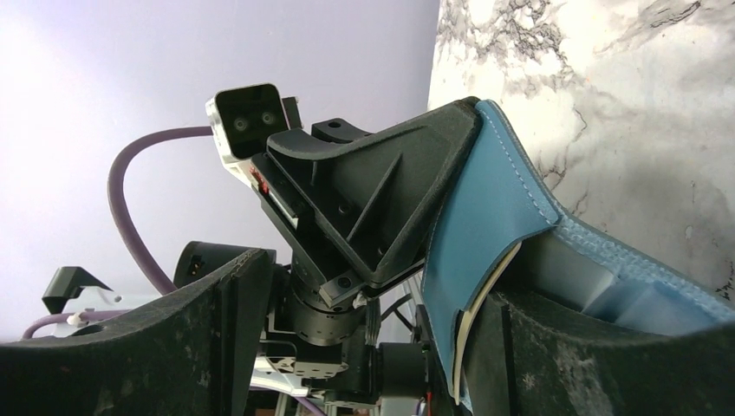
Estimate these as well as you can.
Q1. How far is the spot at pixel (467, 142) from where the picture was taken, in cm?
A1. about 12.6 cm

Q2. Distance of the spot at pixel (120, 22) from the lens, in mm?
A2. about 578 mm

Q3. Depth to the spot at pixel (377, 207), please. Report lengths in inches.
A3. about 6.5 in

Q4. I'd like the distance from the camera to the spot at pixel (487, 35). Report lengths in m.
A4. about 0.342 m

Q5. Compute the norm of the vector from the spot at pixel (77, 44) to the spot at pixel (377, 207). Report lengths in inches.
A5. about 26.6 in

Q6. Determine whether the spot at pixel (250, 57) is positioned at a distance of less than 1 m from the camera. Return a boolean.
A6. true

